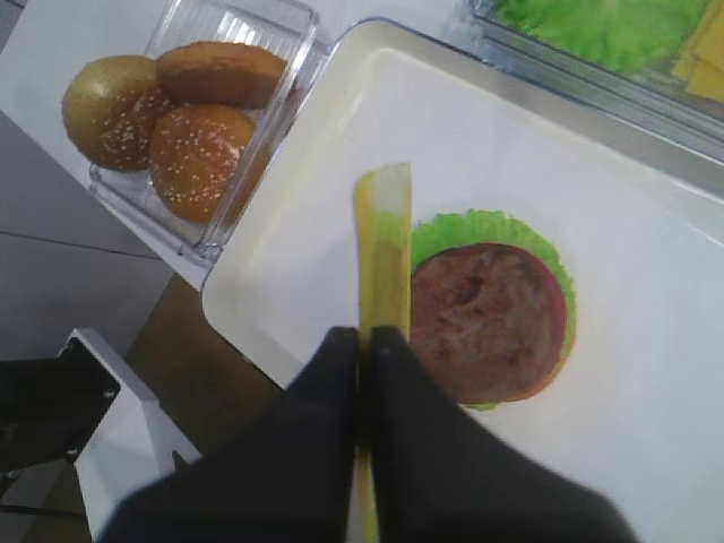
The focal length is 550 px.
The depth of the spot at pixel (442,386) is 31.1 centimetres.
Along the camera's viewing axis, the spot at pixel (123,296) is 148.9 centimetres out.
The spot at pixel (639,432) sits 30.4 centimetres from the camera.
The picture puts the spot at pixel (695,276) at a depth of 30.2 centimetres.
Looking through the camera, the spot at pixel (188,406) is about 154.0 centimetres away.
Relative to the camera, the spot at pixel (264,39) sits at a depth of 45.3 centimetres.
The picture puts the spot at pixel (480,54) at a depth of 34.9 centimetres.
